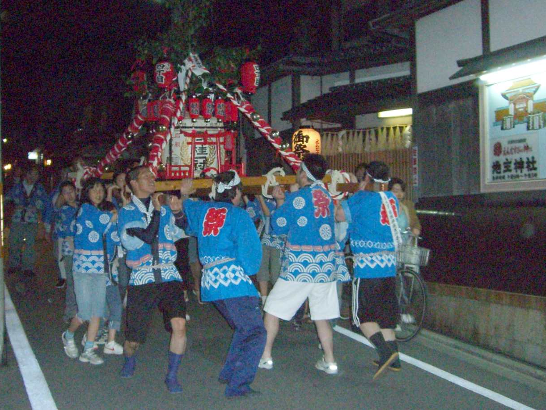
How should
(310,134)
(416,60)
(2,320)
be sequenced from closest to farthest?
(2,320) < (416,60) < (310,134)

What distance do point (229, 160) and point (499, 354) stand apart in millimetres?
8127

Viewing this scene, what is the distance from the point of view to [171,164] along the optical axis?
490 inches

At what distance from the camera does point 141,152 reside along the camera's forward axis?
2711 cm

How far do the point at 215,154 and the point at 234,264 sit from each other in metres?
8.18

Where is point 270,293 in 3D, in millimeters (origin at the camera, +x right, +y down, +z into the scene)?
(-22, 875, 5820)

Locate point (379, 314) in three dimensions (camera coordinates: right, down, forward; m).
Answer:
(1.02, 1.05, 5.67)

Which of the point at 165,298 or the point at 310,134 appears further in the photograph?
the point at 310,134

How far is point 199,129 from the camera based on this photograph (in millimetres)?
12941

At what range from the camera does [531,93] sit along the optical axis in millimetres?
8047

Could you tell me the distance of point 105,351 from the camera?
6559mm

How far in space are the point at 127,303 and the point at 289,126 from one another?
13924mm

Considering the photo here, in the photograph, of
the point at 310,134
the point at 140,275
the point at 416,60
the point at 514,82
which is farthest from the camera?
the point at 310,134

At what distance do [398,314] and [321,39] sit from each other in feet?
54.4

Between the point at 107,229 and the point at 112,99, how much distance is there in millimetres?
25936

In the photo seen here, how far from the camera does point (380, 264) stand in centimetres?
571

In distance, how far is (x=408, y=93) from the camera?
41.9 feet

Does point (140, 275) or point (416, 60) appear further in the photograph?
point (416, 60)

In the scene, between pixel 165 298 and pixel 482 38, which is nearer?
pixel 165 298

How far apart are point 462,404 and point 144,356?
11.0 feet

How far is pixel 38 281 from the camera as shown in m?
12.3

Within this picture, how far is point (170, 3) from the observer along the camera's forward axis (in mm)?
13966

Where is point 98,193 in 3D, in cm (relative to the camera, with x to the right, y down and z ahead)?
(-192, -13, 651)
